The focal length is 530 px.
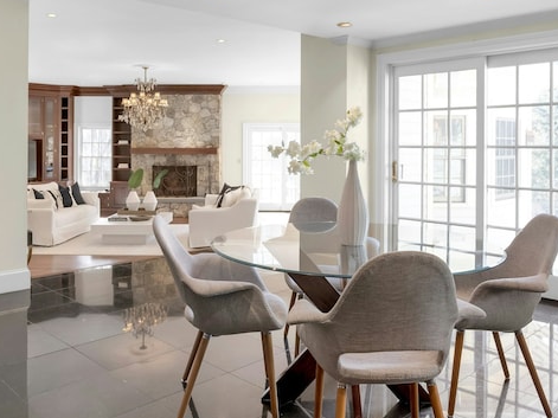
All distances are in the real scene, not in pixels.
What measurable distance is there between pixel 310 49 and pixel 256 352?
139 inches

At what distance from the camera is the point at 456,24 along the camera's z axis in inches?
190

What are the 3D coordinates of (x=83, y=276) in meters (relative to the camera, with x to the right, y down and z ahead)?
(-1.88, 0.65, 5.10)

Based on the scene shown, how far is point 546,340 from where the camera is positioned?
11.5 ft

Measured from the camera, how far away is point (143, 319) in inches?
150

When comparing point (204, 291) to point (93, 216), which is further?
point (93, 216)

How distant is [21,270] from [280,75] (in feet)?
21.0

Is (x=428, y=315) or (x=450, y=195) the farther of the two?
(x=450, y=195)

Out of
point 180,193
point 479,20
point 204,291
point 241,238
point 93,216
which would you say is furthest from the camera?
point 180,193

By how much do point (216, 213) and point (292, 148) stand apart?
4.41 metres

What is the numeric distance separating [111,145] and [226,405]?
973 cm

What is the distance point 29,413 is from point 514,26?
15.0ft

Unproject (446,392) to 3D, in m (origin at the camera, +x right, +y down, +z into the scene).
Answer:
(0.83, 0.91, 2.66)

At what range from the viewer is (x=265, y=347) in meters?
2.35

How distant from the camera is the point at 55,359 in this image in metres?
3.00

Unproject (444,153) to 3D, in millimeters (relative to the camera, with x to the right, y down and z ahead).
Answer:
(1606, -540, 5208)

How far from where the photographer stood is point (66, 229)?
730 cm

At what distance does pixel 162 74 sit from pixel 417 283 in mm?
8618

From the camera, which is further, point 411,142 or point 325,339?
point 411,142

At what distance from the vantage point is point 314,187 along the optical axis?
225 inches

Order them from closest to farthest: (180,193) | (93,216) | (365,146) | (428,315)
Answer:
(428,315) < (365,146) < (93,216) < (180,193)

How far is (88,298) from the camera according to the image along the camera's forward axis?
4304 millimetres

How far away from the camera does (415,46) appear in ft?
17.4
